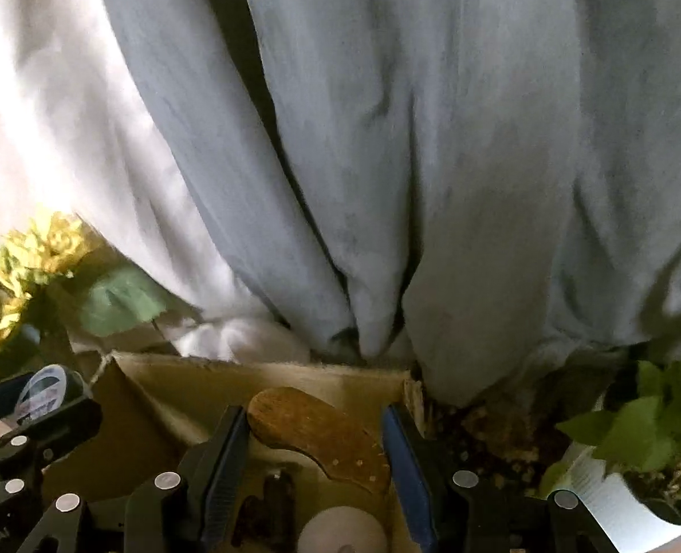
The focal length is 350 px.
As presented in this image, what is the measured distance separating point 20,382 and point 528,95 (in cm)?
28.5

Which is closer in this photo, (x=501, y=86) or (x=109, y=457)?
(x=501, y=86)

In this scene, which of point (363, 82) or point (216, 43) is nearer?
point (216, 43)

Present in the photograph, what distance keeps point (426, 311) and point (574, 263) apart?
15.7cm

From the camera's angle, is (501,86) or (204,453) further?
(501,86)

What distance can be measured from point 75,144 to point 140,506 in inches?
12.00

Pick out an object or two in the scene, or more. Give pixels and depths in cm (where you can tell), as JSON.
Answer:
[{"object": "white pot", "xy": [614, 513]}, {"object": "tin", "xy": [44, 394], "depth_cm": 11.7}]

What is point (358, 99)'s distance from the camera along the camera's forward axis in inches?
7.55

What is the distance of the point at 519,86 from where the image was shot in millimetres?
128

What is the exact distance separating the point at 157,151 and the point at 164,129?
0.370 ft

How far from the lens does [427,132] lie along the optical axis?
219 millimetres

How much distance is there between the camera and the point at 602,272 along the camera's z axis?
24.1 cm

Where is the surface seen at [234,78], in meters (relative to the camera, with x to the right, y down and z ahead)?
(-0.058, -0.117, 0.175)

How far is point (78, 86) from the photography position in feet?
0.719

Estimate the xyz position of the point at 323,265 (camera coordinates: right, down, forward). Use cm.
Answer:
(-1.3, -0.8, 26.4)

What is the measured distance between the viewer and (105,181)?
0.257 meters

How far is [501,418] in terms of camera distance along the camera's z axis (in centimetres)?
31.6

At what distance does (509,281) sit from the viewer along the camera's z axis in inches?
7.81
